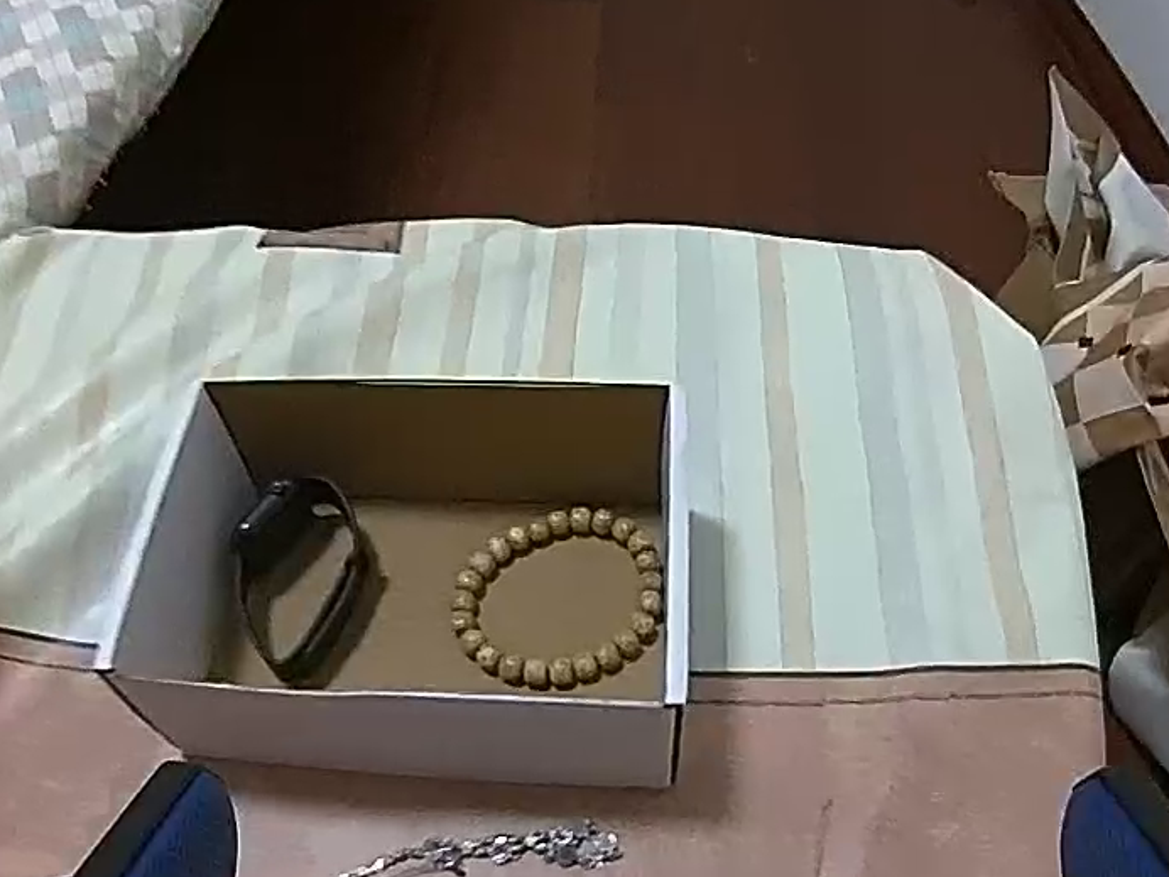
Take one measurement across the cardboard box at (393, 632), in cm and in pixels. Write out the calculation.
Real size ≈ 13.4 cm
Opposite edges: (390, 773), (399, 383)
Size in pixels = √((399 - 390)² + (773 - 383)²) = 390 px
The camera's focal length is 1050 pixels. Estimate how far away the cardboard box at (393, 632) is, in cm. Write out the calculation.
Distance = focal length × real size / size in pixels = 1050 × 13.4 / 390 = 36.1 cm
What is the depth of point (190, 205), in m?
1.212
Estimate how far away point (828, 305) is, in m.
0.463
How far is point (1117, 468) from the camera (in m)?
0.708
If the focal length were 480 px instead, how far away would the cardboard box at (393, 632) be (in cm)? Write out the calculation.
Distance = focal length × real size / size in pixels = 480 × 13.4 / 390 = 16.5 cm
